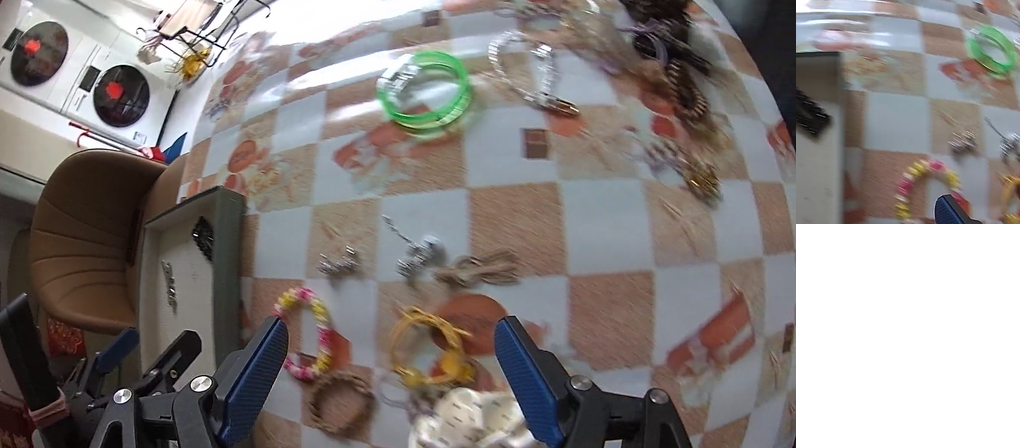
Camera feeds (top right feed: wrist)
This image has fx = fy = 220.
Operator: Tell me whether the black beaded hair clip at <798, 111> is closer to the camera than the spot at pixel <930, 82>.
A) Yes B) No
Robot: A) Yes
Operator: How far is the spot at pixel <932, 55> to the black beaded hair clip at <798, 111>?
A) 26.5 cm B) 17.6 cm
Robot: B) 17.6 cm
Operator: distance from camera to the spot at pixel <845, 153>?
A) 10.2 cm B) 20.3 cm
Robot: B) 20.3 cm
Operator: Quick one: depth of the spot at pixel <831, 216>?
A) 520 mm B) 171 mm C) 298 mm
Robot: B) 171 mm
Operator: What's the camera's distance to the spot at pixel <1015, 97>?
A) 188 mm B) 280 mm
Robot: B) 280 mm
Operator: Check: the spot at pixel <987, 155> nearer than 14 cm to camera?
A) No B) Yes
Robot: A) No
